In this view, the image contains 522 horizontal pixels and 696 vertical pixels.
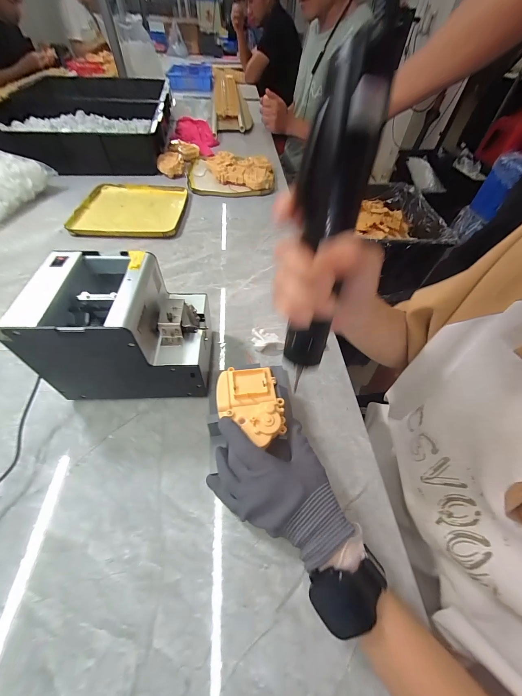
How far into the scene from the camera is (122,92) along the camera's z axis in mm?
1145

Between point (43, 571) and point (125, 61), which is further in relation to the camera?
point (125, 61)

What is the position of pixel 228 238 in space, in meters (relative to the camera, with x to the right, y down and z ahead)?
(-0.072, -0.248, 0.600)

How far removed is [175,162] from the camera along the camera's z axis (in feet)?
2.531

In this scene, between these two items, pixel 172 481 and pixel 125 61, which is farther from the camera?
pixel 125 61

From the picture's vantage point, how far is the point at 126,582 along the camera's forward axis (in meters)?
0.249

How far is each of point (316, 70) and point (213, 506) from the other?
1.297 m

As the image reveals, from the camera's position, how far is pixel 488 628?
0.230 m

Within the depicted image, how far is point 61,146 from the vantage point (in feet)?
2.421

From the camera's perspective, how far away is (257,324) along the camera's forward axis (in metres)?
0.450

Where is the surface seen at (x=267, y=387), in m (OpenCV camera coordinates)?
(0.008, 0.047, 0.315)

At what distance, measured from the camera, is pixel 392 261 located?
81.4 centimetres

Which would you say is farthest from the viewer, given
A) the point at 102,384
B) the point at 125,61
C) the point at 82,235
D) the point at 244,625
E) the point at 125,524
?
the point at 125,61

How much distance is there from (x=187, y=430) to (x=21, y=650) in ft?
0.706

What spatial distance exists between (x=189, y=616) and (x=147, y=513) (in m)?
0.096

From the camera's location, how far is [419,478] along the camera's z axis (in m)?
0.306

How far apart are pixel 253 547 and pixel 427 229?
100.6 cm

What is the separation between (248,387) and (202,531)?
156mm

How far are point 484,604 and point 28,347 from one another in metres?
0.509

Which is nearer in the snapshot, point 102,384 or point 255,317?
point 102,384

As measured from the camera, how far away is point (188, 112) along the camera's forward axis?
1165mm

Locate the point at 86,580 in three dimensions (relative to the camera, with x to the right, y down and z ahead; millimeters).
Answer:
(-164, 219, 249)

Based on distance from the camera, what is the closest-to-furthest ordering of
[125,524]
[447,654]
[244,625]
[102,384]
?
1. [447,654]
2. [244,625]
3. [125,524]
4. [102,384]
